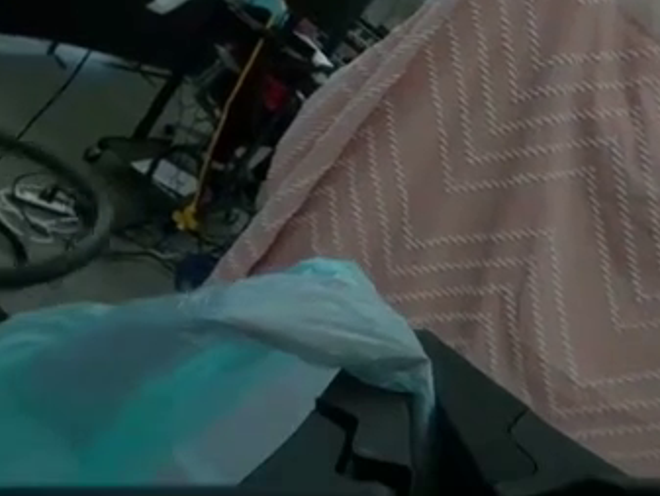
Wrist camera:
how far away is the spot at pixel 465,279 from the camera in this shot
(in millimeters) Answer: 1015 mm
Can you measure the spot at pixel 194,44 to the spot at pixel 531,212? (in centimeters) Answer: 264.6 cm
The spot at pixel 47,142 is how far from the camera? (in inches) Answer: 106.4 in
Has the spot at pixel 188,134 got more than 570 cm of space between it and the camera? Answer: no
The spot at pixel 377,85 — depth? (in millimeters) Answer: 1023 mm
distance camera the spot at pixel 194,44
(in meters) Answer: 3.214 m
